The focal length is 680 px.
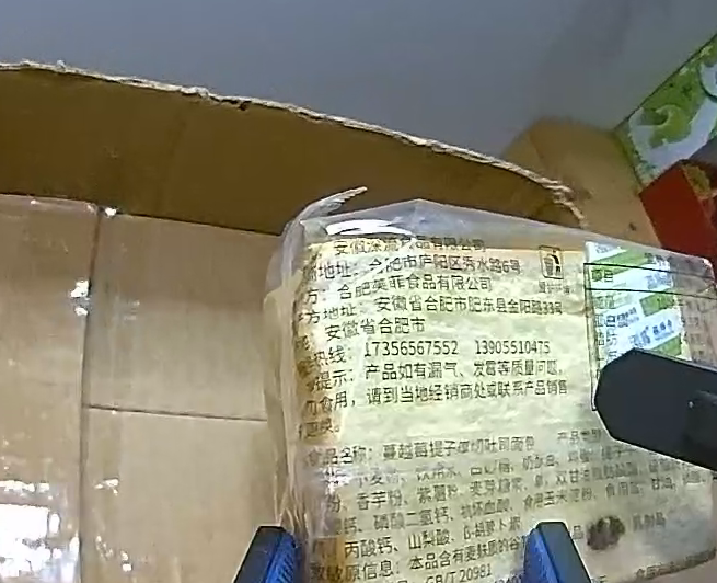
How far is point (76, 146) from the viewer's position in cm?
20.8

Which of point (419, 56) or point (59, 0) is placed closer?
point (59, 0)

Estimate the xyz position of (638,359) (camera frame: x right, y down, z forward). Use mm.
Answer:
(53, 12, 120)

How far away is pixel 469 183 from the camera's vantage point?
0.25 m

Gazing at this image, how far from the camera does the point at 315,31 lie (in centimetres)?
62.6

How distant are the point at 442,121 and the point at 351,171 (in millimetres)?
595

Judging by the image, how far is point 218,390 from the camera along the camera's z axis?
0.22 m

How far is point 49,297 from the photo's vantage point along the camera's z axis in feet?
0.68

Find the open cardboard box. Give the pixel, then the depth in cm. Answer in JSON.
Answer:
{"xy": [10, 386], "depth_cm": 18.8}

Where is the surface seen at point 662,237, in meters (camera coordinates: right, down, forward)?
(0.387, -0.077, 0.800)

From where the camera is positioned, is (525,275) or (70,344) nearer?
(525,275)

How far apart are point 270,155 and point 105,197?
2.45 inches

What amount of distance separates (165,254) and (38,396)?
0.230ft

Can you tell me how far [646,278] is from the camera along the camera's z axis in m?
0.15

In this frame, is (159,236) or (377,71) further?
(377,71)

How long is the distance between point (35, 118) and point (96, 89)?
2.4cm

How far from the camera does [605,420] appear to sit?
12.3 centimetres

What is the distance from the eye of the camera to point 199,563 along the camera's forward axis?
7.31 inches
